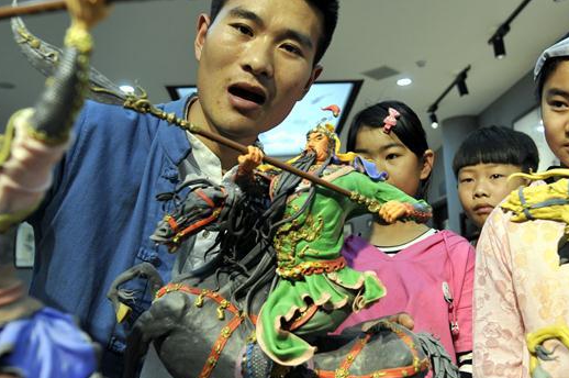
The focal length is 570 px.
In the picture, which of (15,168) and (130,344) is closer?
(15,168)

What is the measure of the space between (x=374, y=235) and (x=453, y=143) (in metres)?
4.53

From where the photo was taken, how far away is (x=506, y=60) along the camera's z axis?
4912 mm

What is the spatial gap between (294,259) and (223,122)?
1.11 feet

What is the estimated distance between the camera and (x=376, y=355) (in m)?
1.15

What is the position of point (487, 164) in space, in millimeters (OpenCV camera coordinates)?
(817, -98, 2261)

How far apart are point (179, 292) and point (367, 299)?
0.39 metres

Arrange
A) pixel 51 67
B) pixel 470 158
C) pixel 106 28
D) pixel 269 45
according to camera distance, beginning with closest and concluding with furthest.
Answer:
pixel 51 67 < pixel 269 45 < pixel 470 158 < pixel 106 28

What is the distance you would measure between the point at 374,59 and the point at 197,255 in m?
3.64

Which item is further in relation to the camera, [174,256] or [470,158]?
[470,158]

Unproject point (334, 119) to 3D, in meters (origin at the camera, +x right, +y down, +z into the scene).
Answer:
(0.13, -0.18, 1.46)

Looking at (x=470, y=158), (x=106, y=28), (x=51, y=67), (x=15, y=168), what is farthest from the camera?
(x=106, y=28)

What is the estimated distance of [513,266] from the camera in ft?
3.88

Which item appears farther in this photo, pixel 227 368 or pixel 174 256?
pixel 174 256

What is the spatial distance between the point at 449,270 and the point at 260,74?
0.98 m

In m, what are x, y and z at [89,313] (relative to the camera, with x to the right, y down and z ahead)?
(-0.39, 0.25, 1.15)

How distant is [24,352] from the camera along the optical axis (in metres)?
0.56

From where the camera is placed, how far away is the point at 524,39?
450 cm

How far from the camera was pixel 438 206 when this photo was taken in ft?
21.2

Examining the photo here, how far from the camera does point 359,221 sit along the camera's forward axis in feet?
11.6

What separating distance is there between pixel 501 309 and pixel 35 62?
3.43ft

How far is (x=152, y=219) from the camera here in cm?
124

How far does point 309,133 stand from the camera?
4.20ft
